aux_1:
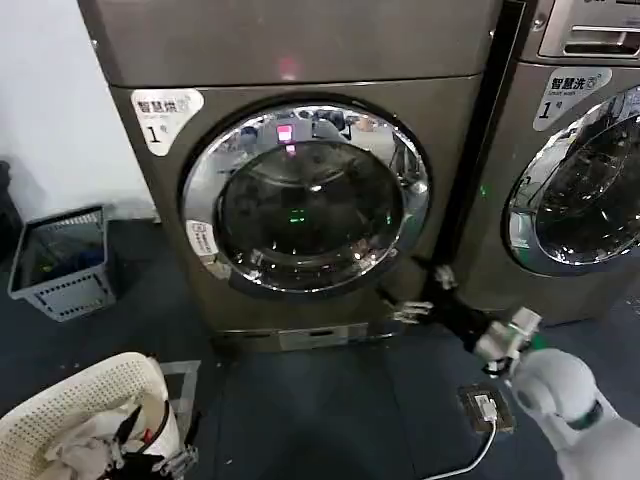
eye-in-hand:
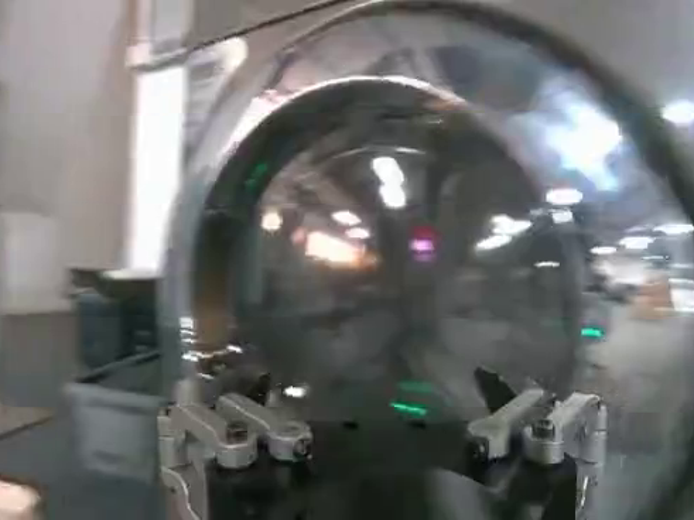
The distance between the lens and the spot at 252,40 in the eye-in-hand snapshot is 0.6 meters.
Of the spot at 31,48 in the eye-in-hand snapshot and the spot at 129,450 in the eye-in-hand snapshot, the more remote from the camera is the spot at 31,48 in the eye-in-hand snapshot.
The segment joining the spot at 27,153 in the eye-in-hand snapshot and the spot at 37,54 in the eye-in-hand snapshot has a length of 0.3 meters.
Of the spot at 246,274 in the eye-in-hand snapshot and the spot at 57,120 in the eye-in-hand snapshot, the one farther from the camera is the spot at 57,120 in the eye-in-hand snapshot.
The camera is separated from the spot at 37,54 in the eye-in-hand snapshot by 1.5 meters.
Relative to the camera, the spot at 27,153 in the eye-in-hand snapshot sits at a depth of 1.5 meters.
